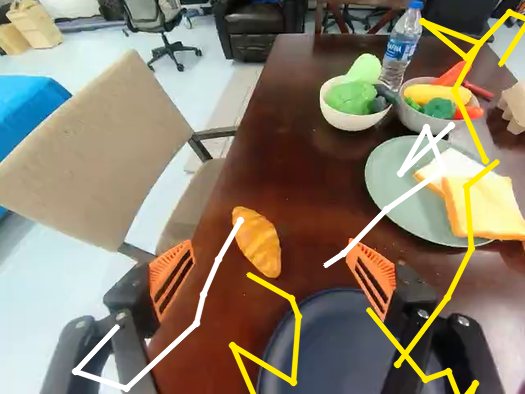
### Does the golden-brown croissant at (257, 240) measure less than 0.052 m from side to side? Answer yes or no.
No.

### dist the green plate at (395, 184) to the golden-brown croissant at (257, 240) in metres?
~0.293 m.

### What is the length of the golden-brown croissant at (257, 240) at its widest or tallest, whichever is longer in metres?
~0.122 m.

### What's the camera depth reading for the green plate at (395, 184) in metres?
~0.386 m.

